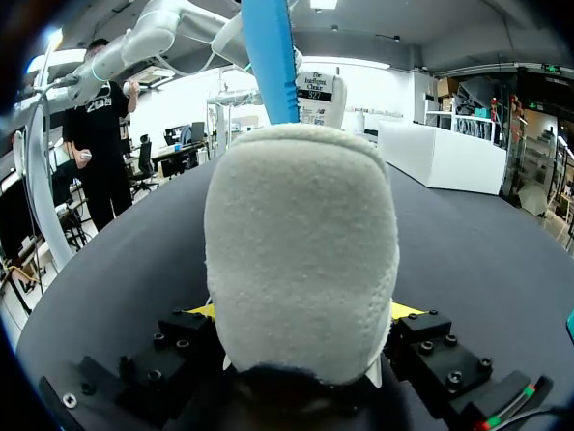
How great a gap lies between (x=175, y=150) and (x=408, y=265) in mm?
2043

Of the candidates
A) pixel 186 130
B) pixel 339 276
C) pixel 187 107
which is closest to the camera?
pixel 339 276

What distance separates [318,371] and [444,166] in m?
0.480

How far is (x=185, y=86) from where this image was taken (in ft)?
13.227

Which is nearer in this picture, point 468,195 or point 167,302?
point 167,302

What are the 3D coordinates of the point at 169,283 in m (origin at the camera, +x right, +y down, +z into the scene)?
(-0.115, 0.063, 0.165)

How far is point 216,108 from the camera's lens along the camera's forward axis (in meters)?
1.758

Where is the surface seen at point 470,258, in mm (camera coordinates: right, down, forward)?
(209, 46, 158)

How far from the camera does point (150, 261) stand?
0.641ft

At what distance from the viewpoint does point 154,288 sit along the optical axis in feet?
0.517

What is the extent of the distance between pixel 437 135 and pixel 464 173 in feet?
0.426

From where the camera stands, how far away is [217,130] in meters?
1.903

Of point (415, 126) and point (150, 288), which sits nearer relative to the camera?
point (150, 288)

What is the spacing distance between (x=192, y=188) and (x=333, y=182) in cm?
45.2

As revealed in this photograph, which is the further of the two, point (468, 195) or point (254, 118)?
point (254, 118)

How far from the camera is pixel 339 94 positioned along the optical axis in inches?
5.81

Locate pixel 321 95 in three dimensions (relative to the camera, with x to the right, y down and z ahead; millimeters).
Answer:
(27, -105, 152)

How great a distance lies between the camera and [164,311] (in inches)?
5.28

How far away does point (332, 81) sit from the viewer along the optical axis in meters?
0.141

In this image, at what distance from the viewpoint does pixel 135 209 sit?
0.357m

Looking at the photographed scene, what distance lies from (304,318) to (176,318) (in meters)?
0.060

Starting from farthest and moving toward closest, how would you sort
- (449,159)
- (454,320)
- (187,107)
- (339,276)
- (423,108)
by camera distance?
(187,107) > (423,108) > (449,159) > (454,320) > (339,276)

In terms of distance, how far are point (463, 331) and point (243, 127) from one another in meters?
4.807
